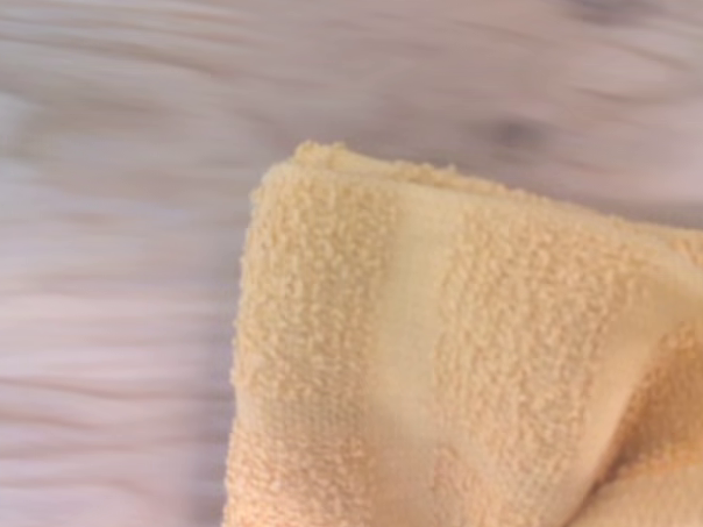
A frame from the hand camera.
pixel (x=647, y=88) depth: 16.7 cm.
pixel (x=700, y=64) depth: 16.7 cm.
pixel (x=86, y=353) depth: 17.1 cm.
